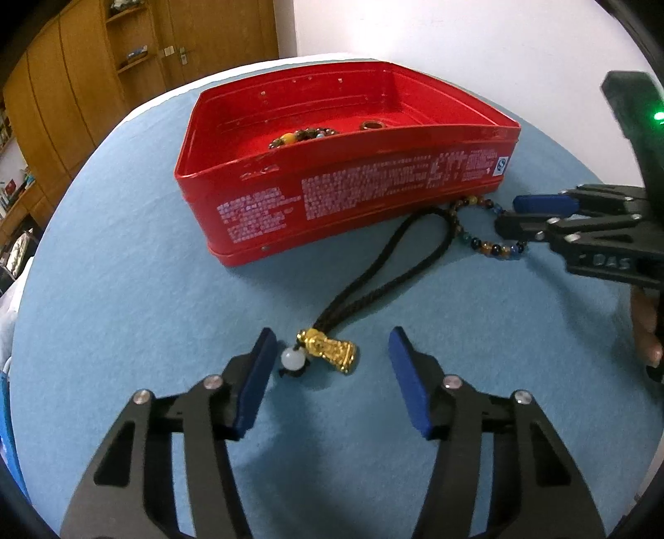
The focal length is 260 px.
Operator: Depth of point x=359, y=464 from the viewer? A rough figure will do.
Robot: Relative to the camera, point x=359, y=464 sits at a depth of 0.09 m.
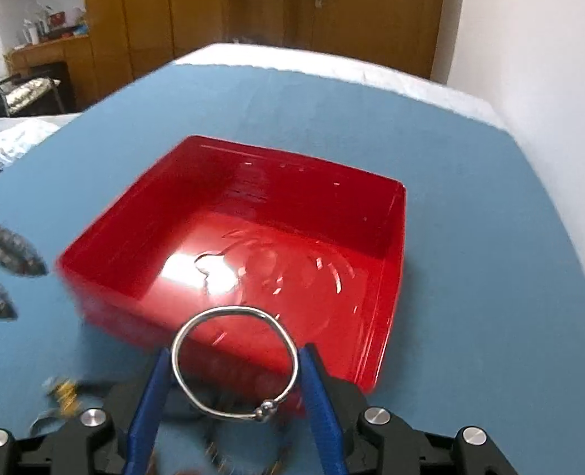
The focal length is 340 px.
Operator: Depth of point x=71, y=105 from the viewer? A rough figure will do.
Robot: Relative to the camera, point x=71, y=105 sits at a depth of 2.27 m.
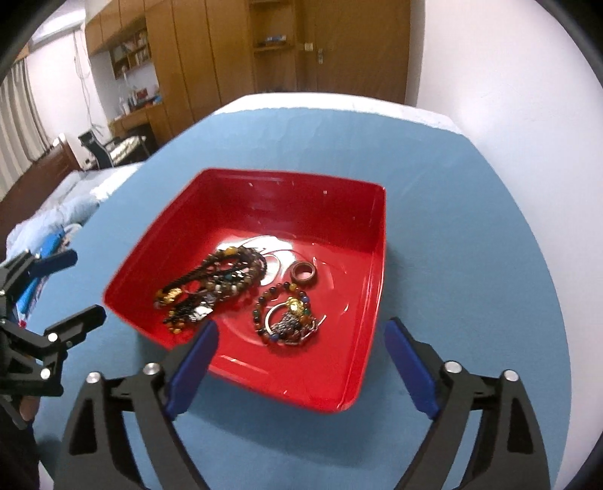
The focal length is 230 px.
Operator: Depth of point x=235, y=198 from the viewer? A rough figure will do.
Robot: Relative to the camera, point x=235, y=198 sits at a depth of 0.32 m.
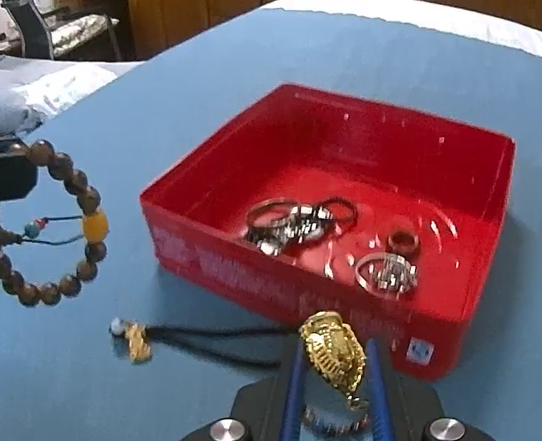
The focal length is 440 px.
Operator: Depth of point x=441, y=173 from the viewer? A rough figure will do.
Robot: Relative to the camera, point x=441, y=173 sits at a depth of 0.42 m.
